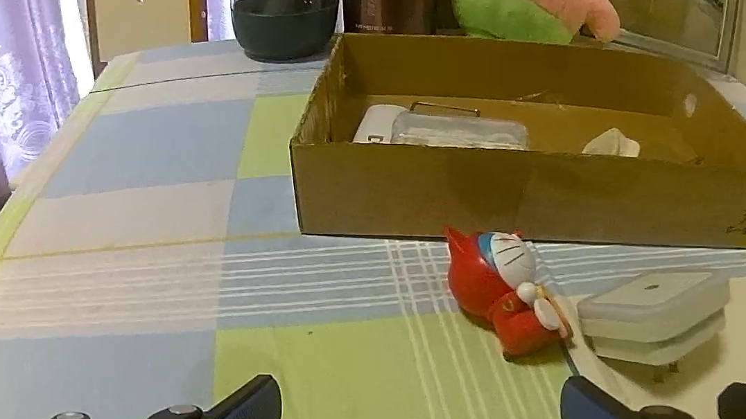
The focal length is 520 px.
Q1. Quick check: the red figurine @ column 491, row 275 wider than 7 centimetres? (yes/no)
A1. no

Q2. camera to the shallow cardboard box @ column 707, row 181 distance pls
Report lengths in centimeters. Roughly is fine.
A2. 28 centimetres

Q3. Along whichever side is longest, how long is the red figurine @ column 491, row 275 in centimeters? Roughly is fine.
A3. 6 centimetres

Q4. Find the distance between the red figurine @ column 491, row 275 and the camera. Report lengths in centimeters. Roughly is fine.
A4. 24 centimetres

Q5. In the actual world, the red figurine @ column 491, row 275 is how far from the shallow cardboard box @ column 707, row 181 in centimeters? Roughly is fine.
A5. 16 centimetres

